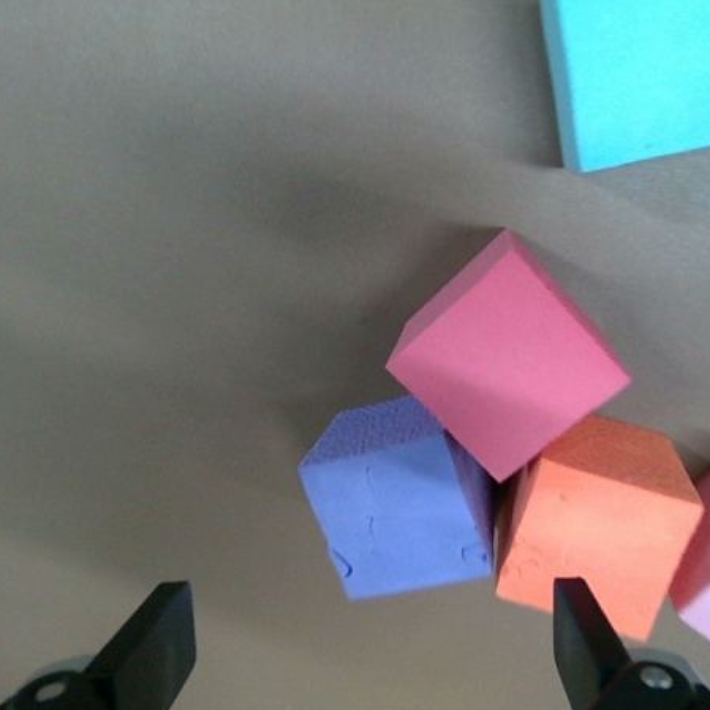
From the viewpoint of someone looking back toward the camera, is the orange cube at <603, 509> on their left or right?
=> Left.
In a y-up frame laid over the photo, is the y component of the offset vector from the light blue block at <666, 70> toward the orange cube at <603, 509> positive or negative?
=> Negative.
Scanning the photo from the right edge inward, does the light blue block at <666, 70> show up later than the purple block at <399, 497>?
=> No.
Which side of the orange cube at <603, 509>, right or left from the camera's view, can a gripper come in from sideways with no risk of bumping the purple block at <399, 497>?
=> Right.
